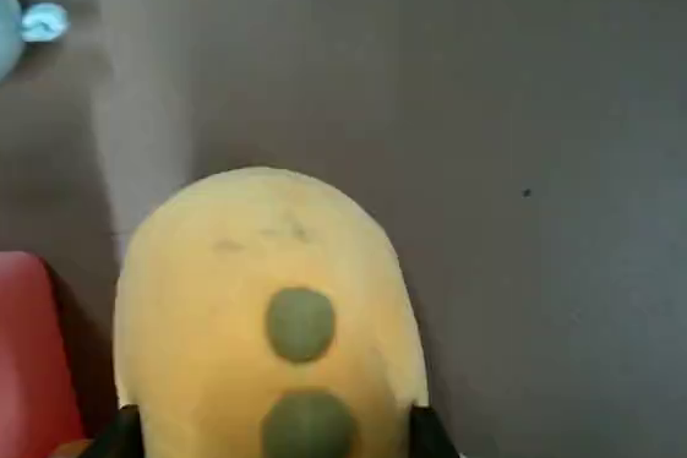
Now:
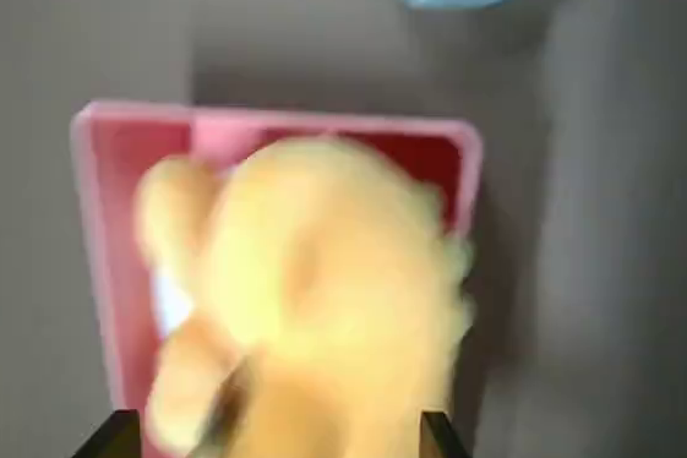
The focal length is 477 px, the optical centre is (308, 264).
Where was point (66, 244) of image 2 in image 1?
out of view
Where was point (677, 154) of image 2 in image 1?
hidden
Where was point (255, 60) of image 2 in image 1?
out of view
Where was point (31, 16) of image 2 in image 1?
out of view
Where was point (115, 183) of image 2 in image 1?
out of view
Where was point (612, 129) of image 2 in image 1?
hidden
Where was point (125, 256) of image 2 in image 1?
out of view
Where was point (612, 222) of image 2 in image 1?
hidden
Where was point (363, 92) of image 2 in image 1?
out of view
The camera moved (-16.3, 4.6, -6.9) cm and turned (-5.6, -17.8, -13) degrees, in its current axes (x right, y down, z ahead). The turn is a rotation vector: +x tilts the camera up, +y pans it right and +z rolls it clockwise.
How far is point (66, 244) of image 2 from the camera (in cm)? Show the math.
Same point in image 1: out of view, so can't triangulate
Depth by eye ≈ 50.5 cm
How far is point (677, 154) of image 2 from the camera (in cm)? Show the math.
Same point in image 1: hidden, so can't triangulate
Depth by eye ≈ 28.3 cm
